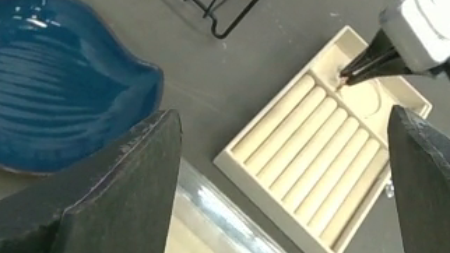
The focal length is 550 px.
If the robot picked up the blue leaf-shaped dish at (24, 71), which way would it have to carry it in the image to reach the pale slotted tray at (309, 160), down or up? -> down
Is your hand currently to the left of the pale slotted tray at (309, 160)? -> yes
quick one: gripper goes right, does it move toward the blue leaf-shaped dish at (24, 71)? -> no
